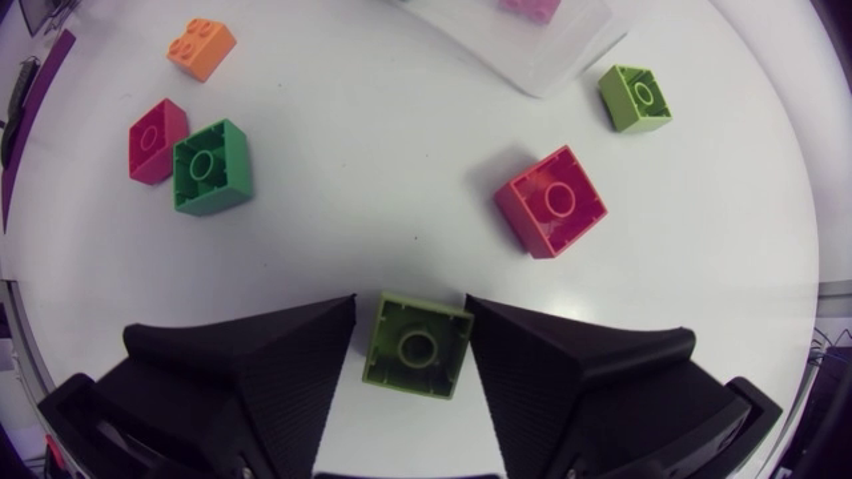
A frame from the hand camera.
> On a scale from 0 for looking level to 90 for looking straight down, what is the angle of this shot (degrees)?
84
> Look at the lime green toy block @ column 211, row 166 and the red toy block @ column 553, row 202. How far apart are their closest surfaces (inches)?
4
